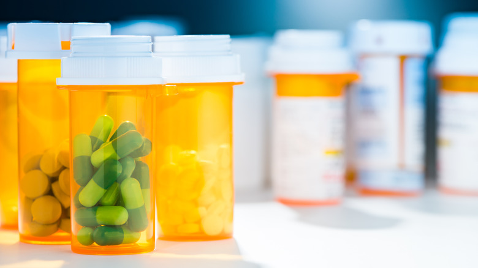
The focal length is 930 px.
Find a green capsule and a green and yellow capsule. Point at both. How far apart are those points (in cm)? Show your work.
Green capsule: pixel (143, 182), depth ≈ 35.6 cm
Green and yellow capsule: pixel (101, 216), depth ≈ 34.9 cm
Difference in the image plane ≈ 2.0 cm
Depth difference = 35.6 − 34.9 = 0.7 cm
Distance = √(difference in the image plane² + depth difference²) = √(2.0² + 0.7²) = 2.1 cm
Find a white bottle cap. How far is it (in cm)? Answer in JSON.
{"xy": [110, 62], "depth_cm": 34.7}
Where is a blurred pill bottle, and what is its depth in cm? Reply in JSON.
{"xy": [43, 126], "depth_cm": 37.6}
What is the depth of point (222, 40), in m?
0.376
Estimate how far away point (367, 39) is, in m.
0.493
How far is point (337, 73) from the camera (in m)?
0.456
